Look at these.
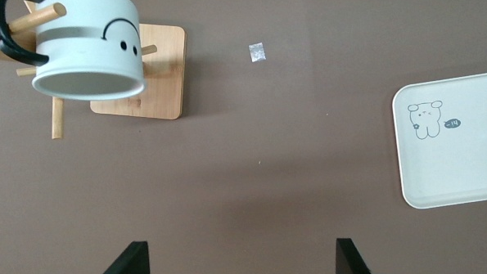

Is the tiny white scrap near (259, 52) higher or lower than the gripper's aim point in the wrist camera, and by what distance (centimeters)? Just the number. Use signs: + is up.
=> +15.6
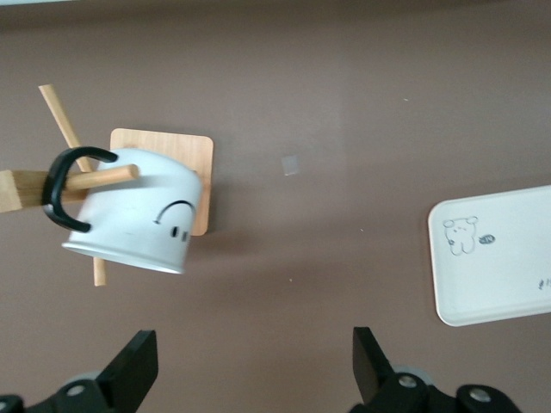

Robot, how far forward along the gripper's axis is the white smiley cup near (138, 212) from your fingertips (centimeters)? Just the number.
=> 9.0
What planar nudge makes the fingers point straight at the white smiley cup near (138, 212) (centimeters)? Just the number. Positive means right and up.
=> [-9.5, +5.3]
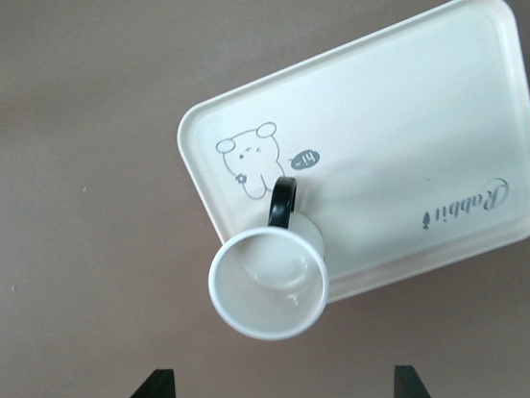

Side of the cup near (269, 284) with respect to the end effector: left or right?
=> left
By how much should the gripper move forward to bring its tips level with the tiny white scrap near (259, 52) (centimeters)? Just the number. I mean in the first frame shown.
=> 39.9
